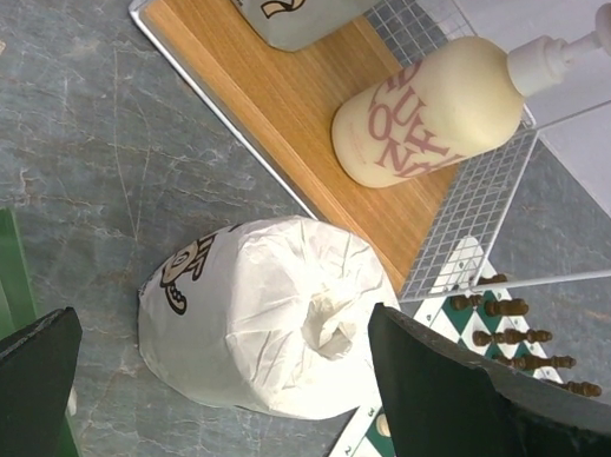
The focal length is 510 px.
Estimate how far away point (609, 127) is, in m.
0.579
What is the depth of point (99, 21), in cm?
32.9
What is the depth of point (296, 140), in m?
0.386
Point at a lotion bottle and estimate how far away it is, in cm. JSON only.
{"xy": [439, 114], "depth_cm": 32.4}
